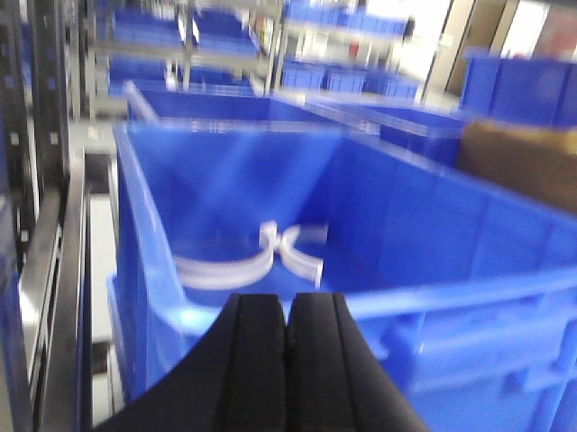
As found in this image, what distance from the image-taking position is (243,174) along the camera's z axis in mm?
587

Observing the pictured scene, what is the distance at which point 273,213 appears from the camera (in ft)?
1.971

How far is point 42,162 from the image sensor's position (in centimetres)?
74.7

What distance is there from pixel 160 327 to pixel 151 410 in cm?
14.1

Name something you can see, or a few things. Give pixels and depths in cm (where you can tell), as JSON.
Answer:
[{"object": "brown box", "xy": [523, 153]}, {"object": "blue bin", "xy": [406, 217], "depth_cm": 51.6}]

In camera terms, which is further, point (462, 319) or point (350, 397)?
point (462, 319)

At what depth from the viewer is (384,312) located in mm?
214

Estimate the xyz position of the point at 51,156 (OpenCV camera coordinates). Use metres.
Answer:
(-0.376, -0.067, 0.748)

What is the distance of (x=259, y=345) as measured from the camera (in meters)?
0.091

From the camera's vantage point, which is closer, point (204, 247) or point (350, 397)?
point (350, 397)

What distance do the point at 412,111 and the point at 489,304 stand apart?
0.906 metres

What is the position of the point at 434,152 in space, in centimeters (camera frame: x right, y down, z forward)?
(25.6, -7.2, 73.5)

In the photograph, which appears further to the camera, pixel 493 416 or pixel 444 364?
pixel 493 416

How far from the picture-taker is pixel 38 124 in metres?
0.730

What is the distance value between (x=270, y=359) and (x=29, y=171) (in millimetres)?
721

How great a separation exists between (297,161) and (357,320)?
0.399m

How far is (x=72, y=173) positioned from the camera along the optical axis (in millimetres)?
747

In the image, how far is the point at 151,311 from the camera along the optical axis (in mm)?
205
